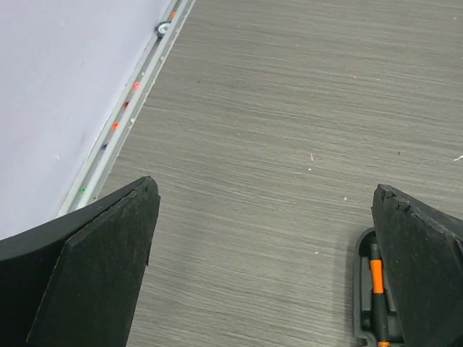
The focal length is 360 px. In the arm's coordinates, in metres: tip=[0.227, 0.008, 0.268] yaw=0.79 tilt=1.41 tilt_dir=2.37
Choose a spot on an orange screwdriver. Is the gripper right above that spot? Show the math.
Orange screwdriver: at (379, 304)
Where the gripper would land: (274, 295)
Offset right in the image ≈ 0.100 m
Offset up in the image ≈ -0.013 m
Image right, in the arm's axes = (cos(yaw), sin(yaw)) = (cos(0.79), sin(0.79)) = (0.704, 0.710)
Image up, in the arm's axes = (-sin(yaw), cos(yaw)) = (-0.710, 0.704)
Move = offset right · image right + offset up · image up = 0.100 · (0.704, 0.710) + (-0.013) · (-0.710, 0.704) = (0.080, 0.062) m
Goal = tip + move = (0.227, 0.008) + (0.080, 0.062) = (0.307, 0.070) m
Distance to move = √(0.080² + 0.062²) = 0.101 m
Lined up (within 0.02 m)? 0.101 ≥ 0.02, so no
